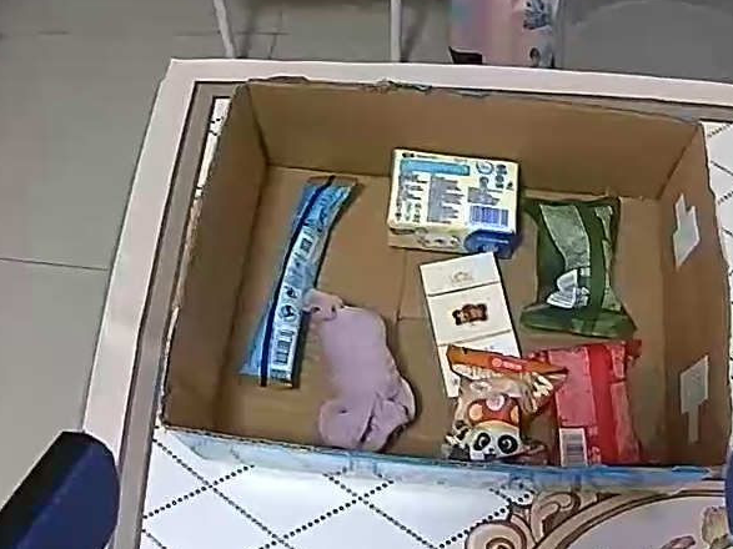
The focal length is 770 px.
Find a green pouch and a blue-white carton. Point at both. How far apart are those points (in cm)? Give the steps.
Green pouch: pixel (572, 267), depth ≈ 53.7 cm
Blue-white carton: pixel (452, 196), depth ≈ 55.8 cm
Offset in the image plane ≈ 9.9 cm
Depth offset = 55.8 - 53.7 = 2.1 cm
Distance = sqrt(offset in the image plane^2 + depth offset^2) = sqrt(9.9^2 + 2.1^2) = 10.1 cm
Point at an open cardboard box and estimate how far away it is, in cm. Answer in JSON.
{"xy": [707, 241], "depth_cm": 49.8}
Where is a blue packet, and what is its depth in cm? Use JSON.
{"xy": [295, 281], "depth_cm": 54.4}
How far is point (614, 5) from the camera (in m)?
1.15
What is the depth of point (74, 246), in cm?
138.5
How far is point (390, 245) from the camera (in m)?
0.58
